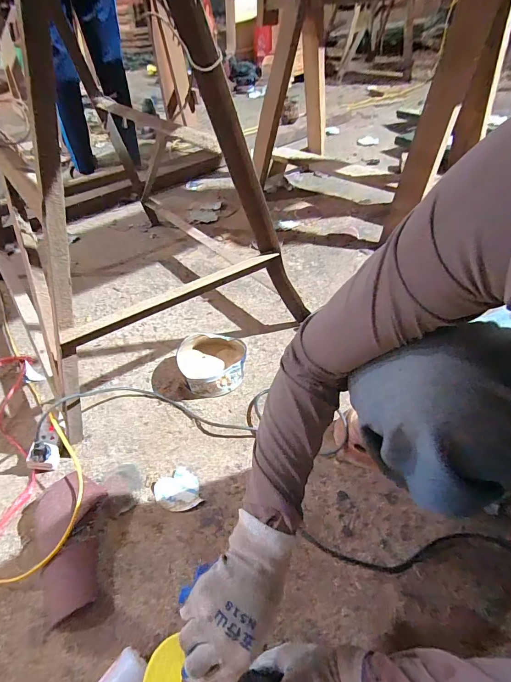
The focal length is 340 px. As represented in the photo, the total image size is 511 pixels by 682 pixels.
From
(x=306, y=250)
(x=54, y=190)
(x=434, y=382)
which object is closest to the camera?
(x=434, y=382)

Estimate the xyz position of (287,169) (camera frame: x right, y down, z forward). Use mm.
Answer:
(115, -743, 1577)

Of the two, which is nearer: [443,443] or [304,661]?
[443,443]

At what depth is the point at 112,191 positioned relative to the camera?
4.478ft

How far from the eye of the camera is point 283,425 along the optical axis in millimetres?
368

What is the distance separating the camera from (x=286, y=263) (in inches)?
44.15

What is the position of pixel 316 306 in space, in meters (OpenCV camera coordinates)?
(0.150, -0.087, 0.950)

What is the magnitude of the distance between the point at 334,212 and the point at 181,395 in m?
0.985

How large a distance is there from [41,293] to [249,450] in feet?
1.624

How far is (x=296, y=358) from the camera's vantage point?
1.169 feet

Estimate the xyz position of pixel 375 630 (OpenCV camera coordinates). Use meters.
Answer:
(0.153, 0.386, 0.454)

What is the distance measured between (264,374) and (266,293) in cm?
29.9

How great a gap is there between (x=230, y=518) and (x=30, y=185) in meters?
0.591

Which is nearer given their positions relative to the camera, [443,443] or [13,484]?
[443,443]

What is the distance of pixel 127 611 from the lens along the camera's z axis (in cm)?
44.5

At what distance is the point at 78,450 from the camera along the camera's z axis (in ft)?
2.044

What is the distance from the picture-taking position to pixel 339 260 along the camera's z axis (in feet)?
3.670

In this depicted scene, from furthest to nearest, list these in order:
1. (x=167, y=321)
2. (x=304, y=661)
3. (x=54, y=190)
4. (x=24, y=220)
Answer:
(x=167, y=321) > (x=24, y=220) > (x=54, y=190) > (x=304, y=661)

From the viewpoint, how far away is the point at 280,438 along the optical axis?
0.367 meters

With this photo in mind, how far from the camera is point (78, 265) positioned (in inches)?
42.35

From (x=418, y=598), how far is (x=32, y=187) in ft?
2.567

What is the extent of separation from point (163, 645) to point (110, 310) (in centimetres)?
78.3
